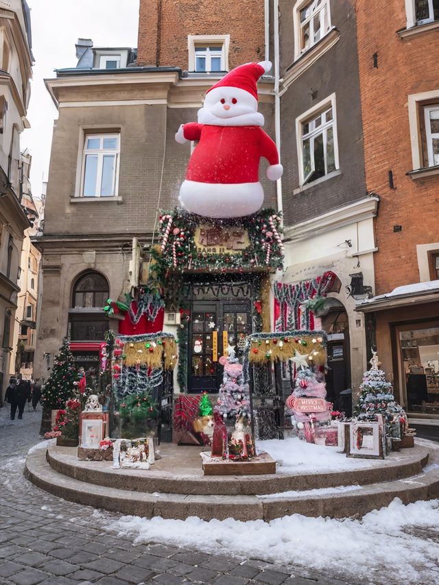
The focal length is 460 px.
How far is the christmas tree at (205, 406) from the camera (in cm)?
759.0
